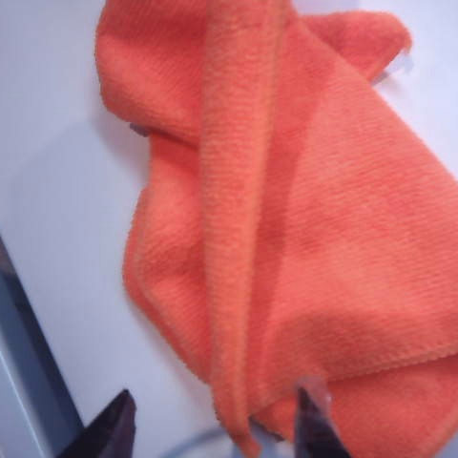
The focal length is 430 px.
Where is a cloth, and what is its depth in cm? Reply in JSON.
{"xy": [303, 242], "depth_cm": 16.4}
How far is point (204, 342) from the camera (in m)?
0.164
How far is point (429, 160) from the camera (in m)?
0.165
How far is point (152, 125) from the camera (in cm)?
18.7
